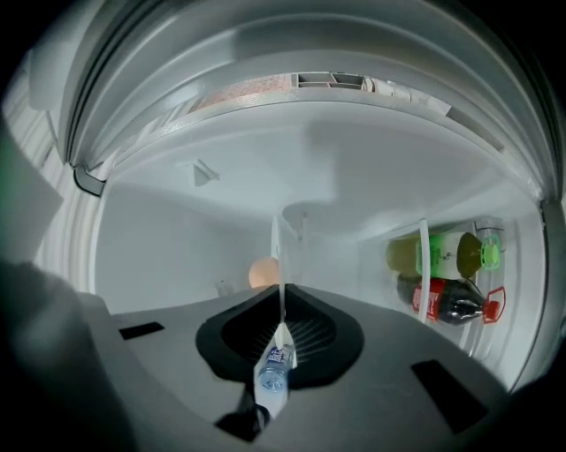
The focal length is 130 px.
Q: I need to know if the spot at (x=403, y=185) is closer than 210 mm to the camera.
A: yes
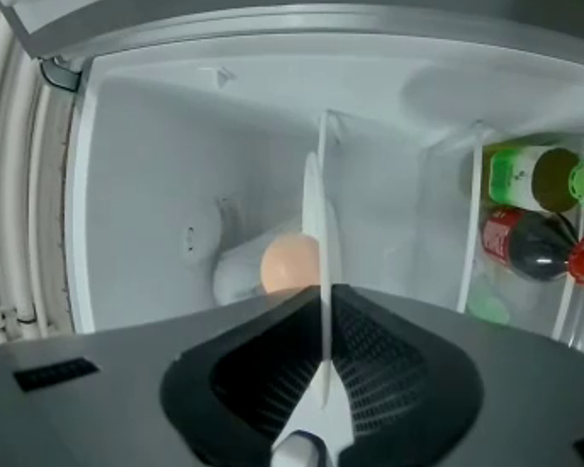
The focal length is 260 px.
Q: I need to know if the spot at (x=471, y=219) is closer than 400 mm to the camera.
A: yes
